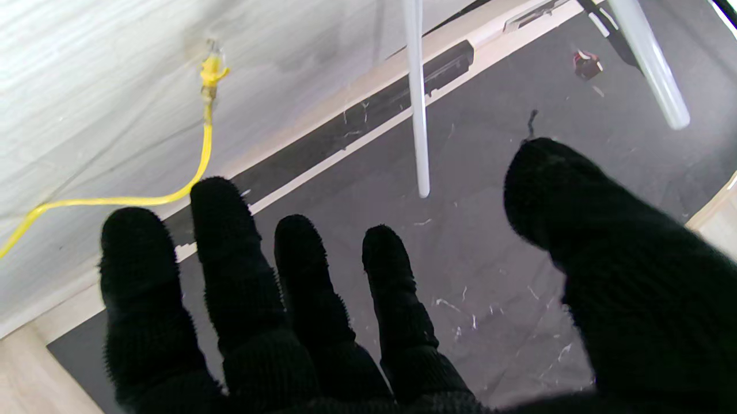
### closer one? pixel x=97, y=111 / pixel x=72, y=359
pixel x=97, y=111

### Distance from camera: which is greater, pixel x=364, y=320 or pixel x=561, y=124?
pixel x=561, y=124

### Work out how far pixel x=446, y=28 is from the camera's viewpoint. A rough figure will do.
52 cm

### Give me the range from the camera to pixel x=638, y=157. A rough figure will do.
57 cm

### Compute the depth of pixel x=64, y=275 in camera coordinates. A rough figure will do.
38 cm

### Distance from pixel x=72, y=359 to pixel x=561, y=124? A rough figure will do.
86 cm

